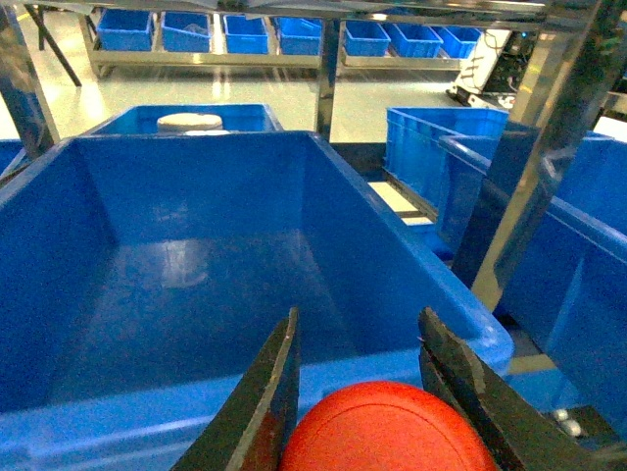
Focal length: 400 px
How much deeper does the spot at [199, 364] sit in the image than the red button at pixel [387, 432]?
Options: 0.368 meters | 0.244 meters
0.368 meters
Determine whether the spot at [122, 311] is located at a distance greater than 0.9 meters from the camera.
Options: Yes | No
No
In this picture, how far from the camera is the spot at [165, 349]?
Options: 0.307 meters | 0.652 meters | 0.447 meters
0.447 meters
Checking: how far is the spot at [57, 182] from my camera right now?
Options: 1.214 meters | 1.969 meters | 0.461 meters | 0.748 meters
0.461 meters
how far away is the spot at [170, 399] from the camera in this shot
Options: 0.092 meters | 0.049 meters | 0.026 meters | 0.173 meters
0.173 meters
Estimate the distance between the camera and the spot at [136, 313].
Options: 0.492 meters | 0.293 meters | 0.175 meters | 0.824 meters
0.492 meters
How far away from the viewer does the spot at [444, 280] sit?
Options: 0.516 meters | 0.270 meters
0.270 meters
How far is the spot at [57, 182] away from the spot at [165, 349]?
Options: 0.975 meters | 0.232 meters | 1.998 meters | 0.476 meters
0.232 meters
